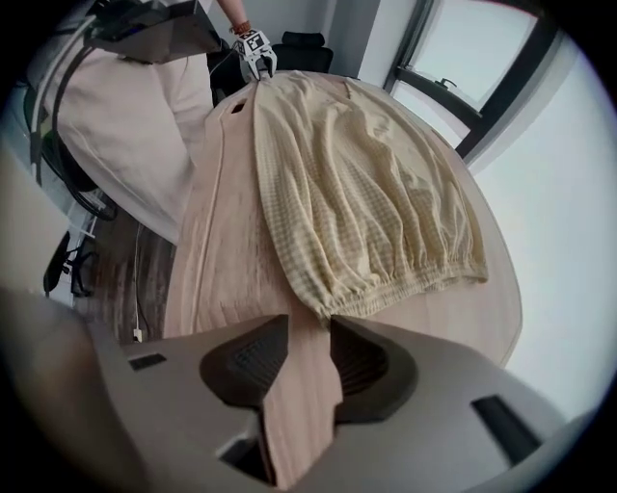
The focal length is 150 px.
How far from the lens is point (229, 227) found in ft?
0.43

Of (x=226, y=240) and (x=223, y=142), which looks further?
(x=223, y=142)

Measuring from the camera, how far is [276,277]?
0.12 metres

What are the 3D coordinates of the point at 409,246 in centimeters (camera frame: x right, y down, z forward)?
(11.2, 0.3, 14.2)

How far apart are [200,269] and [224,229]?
0.04 metres

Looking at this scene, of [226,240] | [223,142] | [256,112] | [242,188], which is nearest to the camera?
[226,240]

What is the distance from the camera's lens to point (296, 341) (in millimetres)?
100

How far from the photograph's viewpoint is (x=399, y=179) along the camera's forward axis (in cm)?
16.6

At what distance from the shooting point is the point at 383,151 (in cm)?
18.2

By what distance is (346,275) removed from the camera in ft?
0.41

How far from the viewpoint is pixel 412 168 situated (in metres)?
0.19

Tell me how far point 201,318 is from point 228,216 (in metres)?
0.10

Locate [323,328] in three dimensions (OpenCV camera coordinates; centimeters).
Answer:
(1.3, 7.4, 11.5)

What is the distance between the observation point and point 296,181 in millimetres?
151

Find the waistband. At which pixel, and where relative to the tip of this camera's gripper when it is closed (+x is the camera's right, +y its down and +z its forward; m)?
(386, 289), offset (0.079, -0.011, 0.015)

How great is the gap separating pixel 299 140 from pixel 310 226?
5.44 inches

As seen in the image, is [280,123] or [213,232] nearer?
[213,232]

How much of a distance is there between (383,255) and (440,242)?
8.0cm
